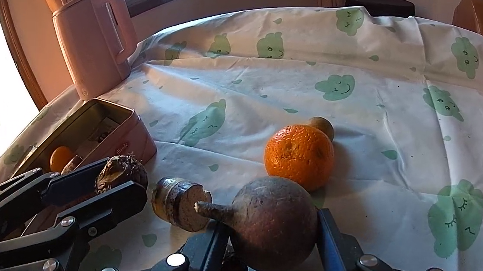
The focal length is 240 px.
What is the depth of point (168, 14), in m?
1.059
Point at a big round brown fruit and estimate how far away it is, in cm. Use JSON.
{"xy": [270, 216], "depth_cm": 9.7}
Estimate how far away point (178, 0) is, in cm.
106.1
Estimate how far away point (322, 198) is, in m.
0.155
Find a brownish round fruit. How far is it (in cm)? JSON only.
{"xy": [326, 124], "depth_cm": 18.1}
